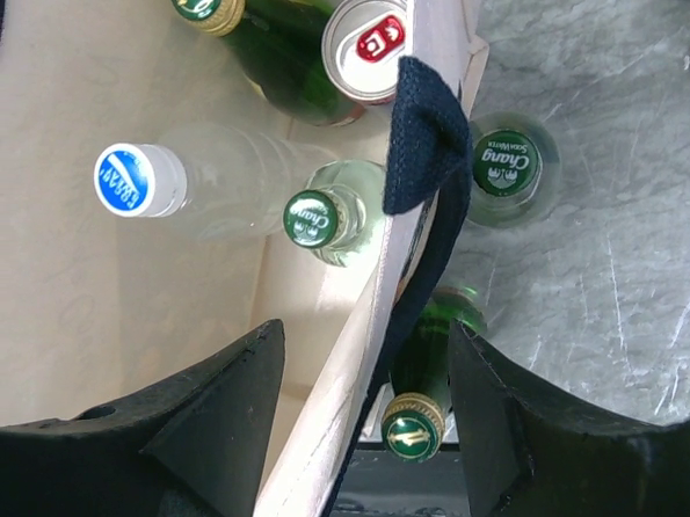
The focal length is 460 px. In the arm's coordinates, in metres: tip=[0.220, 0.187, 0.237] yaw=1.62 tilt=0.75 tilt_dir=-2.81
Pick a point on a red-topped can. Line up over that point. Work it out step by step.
Red-topped can: pixel (364, 35)
Spot straight below the gripper: (421, 278)
Gap right in the picture ≈ -0.027 m
Gap up in the picture ≈ 0.123 m
Picture right, in the arm's axes = (cos(yaw), sin(yaw)) = (cos(1.62), sin(1.62)) = (-0.049, 0.999)
Picture up, in the arm's axes = (-sin(yaw), cos(yaw)) = (-0.999, -0.049)
Move = gap right × picture right + gap up × picture up = -0.027 × (-0.049, 0.999) + 0.123 × (-0.999, -0.049) = (-0.122, -0.033) m
New position = tip + move = (0.220, 0.187) + (-0.122, -0.033) = (0.098, 0.154) m
Distance to move = √((-0.122)² + (-0.033)²) = 0.126 m
Lined up already (within 0.02 m)? 0.126 ≥ 0.02, so no
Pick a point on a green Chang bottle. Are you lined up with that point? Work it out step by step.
Green Chang bottle: pixel (274, 35)
Spot straight below the gripper: (421, 278)
Gap right in the picture ≈ -0.071 m
Gap up in the picture ≈ 0.124 m
Picture right, in the arm's axes = (cos(yaw), sin(yaw)) = (cos(1.62), sin(1.62)) = (-0.049, 0.999)
Picture up, in the arm's axes = (-sin(yaw), cos(yaw)) = (-0.999, -0.049)
Move = gap right × picture right + gap up × picture up = -0.071 × (-0.049, 0.999) + 0.124 × (-0.999, -0.049) = (-0.120, -0.077) m
New position = tip + move = (0.220, 0.187) + (-0.120, -0.077) = (0.100, 0.110) m
Distance to move = √((-0.120)² + (-0.077)²) = 0.143 m
Lined up (within 0.02 m)? 0.143 ≥ 0.02, so no
